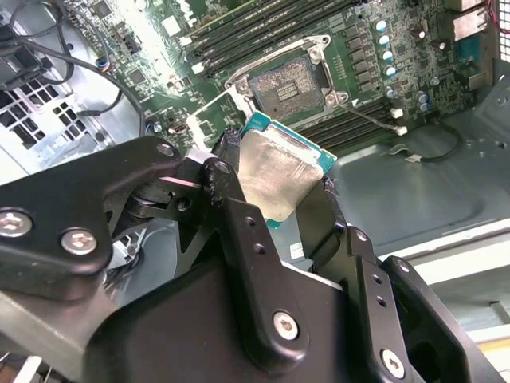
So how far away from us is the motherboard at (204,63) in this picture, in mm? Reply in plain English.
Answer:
In this image, the depth of the motherboard at (204,63) is roughly 273 mm.
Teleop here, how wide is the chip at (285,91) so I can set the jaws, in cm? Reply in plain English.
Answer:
The chip at (285,91) is roughly 5.7 cm across.
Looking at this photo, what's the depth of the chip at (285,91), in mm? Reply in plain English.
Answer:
Looking through the camera, the chip at (285,91) is about 297 mm away.
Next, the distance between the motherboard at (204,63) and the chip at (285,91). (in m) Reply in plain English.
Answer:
A string stretched from the motherboard at (204,63) to the chip at (285,91) would measure 0.078 m.
